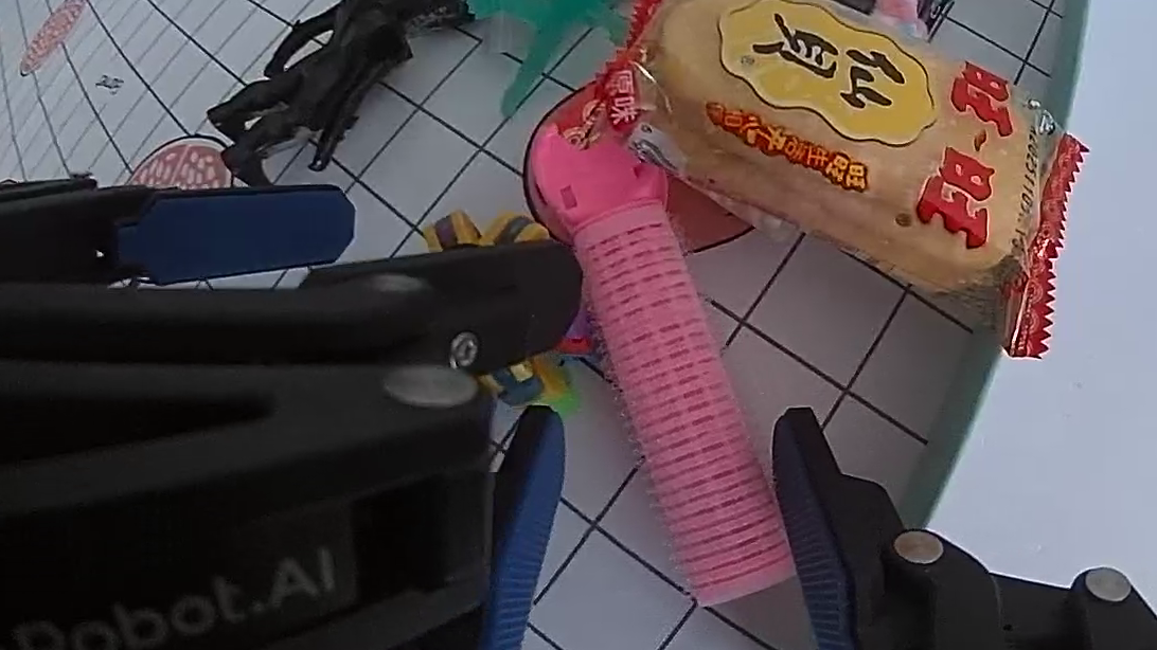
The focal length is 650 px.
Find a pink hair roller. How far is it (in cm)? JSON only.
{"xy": [716, 503], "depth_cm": 11.5}
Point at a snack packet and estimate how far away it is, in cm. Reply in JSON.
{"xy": [764, 91], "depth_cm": 10.7}
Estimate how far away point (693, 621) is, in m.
0.126
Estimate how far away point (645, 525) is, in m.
0.136
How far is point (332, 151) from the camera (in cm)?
16.8
